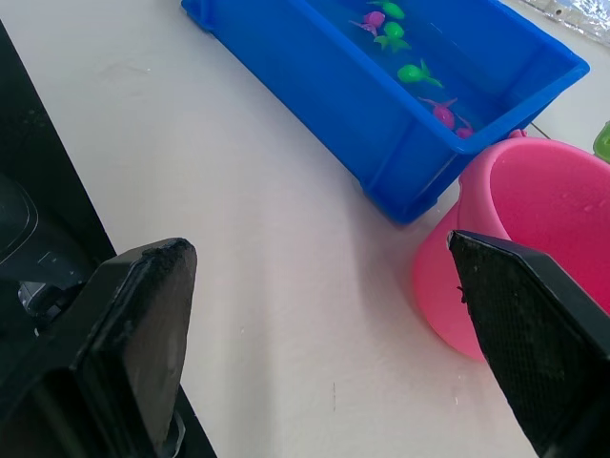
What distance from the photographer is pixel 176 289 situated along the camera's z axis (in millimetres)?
82

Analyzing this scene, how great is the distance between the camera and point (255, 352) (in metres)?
0.201

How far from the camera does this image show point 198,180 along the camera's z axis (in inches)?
9.70

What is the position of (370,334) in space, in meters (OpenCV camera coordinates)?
(0.039, 0.064, 0.221)

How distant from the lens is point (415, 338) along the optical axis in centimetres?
22.5

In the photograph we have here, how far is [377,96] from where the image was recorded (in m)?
0.220

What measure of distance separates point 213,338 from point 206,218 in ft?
0.247

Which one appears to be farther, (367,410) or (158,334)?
(367,410)

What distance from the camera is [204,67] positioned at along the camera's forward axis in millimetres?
305

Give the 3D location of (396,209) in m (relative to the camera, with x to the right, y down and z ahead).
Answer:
(0.064, -0.012, 0.261)

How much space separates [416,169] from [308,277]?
0.093 metres

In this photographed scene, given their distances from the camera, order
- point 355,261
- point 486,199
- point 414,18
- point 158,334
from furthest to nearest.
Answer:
1. point 414,18
2. point 355,261
3. point 486,199
4. point 158,334

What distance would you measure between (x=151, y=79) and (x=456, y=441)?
1.033 feet

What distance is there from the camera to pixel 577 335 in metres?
0.056

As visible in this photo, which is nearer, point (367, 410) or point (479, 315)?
point (479, 315)

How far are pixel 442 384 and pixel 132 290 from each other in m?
0.203

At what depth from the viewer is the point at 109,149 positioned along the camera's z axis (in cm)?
24.8

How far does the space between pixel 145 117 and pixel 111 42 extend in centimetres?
8.7

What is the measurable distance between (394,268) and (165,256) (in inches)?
7.60

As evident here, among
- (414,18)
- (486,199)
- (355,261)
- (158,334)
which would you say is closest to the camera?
(158,334)

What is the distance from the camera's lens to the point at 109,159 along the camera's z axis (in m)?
0.244

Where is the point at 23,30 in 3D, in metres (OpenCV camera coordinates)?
(-0.216, -0.151, 0.283)

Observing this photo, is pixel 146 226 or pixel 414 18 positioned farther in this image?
pixel 414 18
